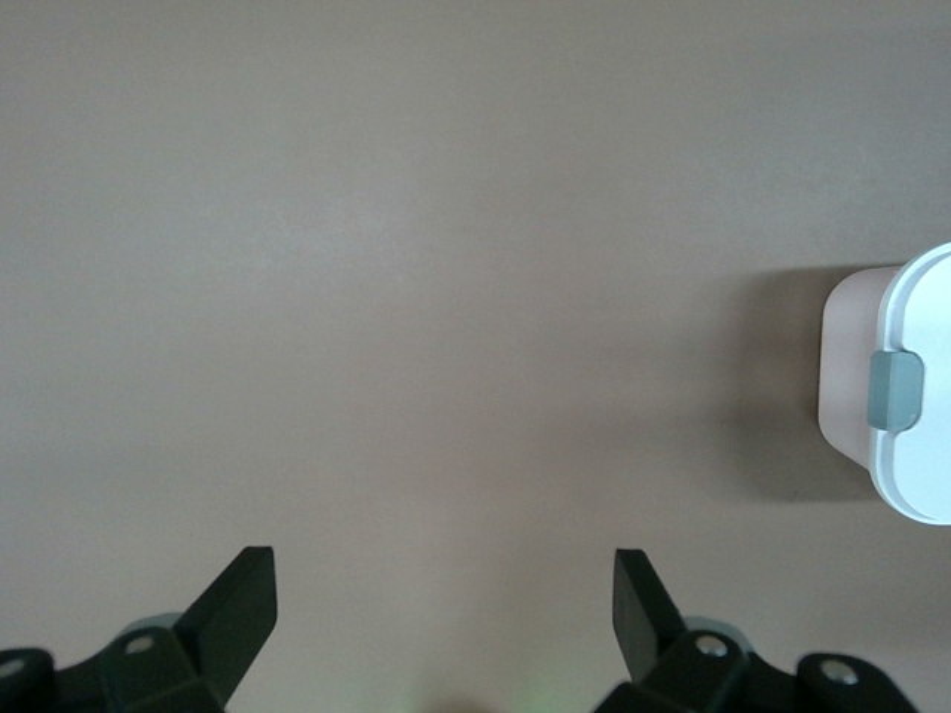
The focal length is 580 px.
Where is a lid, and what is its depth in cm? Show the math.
Position in the image: (910, 385)
Edge pixels: (909, 263), (909, 516)
Span in pixels = 516 - 263 = 253 px
True span: about 21.2 cm
Depth = focal length * true span / span in pixels = 580 * 21.2 / 253 = 48.6 cm
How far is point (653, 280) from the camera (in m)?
0.610
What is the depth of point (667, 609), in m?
0.118
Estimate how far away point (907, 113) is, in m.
0.581
